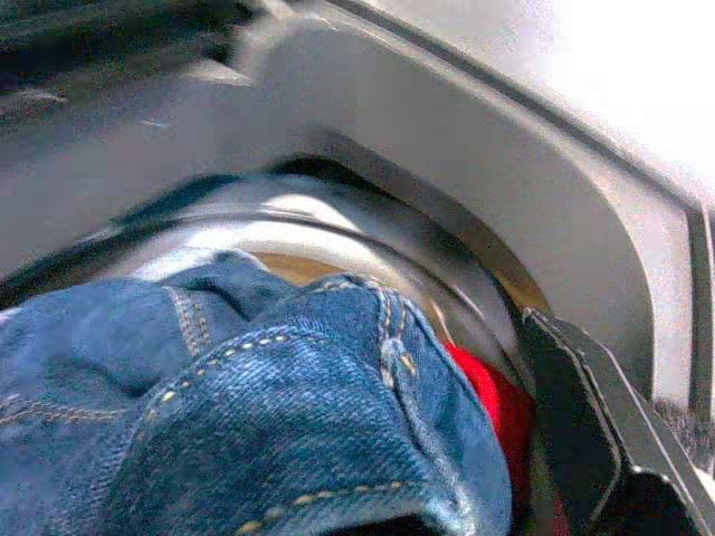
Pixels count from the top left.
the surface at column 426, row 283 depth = 35 centimeters
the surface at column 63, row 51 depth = 19 centimeters
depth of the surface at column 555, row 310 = 24 centimeters
